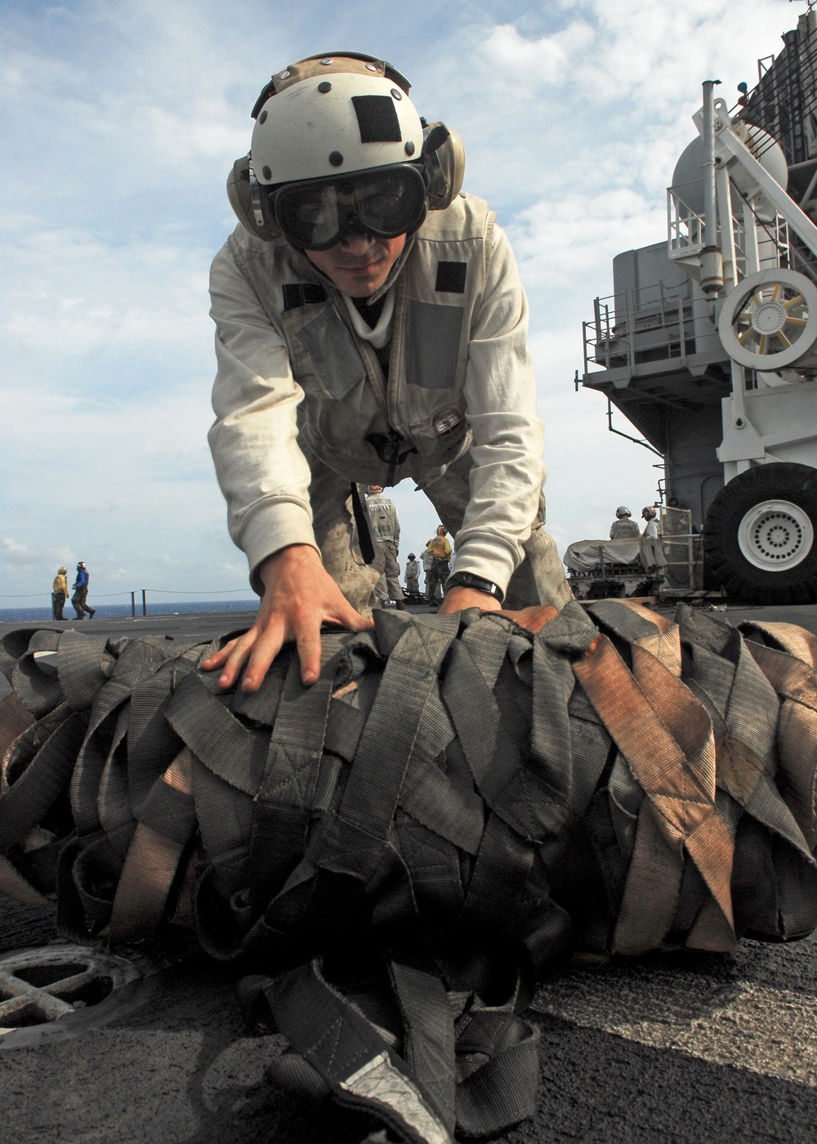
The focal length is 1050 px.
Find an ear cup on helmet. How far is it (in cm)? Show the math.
Pixel: (443, 165)
Opposite edges: (443, 123), (444, 209)
Span in pixels = √((444 − 443)² + (209 − 123)²) = 86 px
Actual span ≈ 10.0 cm
Depth = focal length × actual span ÷ span in pixels = 1050 × 10.0 ÷ 86 = 122.1 cm
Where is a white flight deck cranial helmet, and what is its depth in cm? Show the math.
Pixel: (341, 139)
Opposite edges: (234, 163), (453, 131)
Span in pixels = √((453 − 234)² + (163 − 131)²) = 221 px
Actual span ≈ 24.2 cm
Depth = focal length × actual span ÷ span in pixels = 1050 × 24.2 ÷ 221 = 115.0 cm
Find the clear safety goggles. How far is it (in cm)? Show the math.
Pixel: (350, 206)
Opposite edges: (276, 219), (425, 194)
Span in pixels = √((425 − 276)² + (219 − 194)²) = 151 px
Actual span ≈ 16.8 cm
Depth = focal length × actual span ÷ span in pixels = 1050 × 16.8 ÷ 151 = 116.8 cm
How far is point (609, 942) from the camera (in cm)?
76.6
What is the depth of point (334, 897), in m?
0.730
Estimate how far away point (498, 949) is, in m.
0.762
